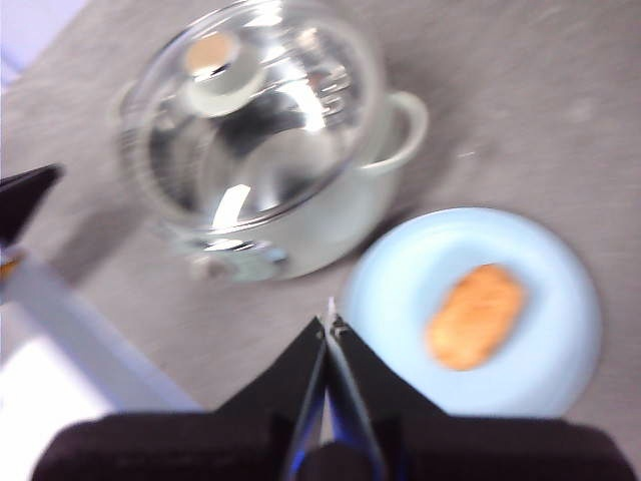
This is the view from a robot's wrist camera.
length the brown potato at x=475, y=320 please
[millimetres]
about 88 mm
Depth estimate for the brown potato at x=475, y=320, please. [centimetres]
about 35.0 cm
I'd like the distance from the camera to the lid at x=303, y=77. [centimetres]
about 46.3 cm
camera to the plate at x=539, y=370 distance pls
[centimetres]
about 37.1 cm
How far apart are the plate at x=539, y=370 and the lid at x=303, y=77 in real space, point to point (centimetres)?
about 34.9 cm
